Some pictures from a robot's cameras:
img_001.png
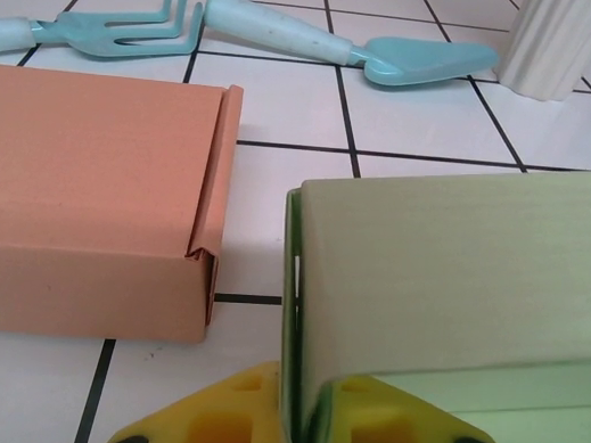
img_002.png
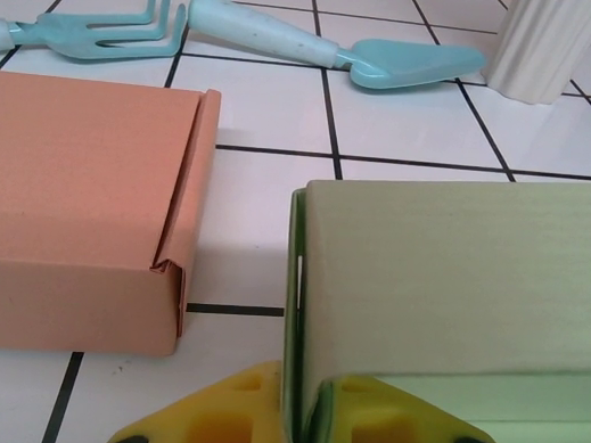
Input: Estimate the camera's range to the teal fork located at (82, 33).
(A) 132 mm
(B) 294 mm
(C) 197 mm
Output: (B) 294 mm
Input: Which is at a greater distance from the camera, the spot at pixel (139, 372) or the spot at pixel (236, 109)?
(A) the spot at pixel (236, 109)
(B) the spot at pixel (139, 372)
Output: (A) the spot at pixel (236, 109)
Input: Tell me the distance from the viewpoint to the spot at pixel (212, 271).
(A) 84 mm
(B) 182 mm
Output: (B) 182 mm
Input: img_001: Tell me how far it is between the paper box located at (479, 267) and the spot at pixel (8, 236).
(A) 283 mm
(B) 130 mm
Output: (B) 130 mm
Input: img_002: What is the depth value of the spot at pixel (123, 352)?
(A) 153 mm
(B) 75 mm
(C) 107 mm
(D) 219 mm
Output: (A) 153 mm
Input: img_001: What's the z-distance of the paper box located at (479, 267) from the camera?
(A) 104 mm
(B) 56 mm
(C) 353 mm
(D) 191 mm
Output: (B) 56 mm
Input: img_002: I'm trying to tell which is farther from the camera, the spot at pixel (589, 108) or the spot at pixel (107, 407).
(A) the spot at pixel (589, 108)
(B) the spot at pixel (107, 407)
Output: (A) the spot at pixel (589, 108)
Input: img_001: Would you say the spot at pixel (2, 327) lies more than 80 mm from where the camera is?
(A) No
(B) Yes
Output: (B) Yes
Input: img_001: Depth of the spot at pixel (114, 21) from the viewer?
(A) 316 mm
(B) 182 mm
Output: (A) 316 mm
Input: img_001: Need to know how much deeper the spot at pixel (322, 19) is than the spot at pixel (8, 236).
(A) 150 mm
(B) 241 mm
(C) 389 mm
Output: (B) 241 mm
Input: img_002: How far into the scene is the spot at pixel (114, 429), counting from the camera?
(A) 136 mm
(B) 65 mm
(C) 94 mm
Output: (A) 136 mm
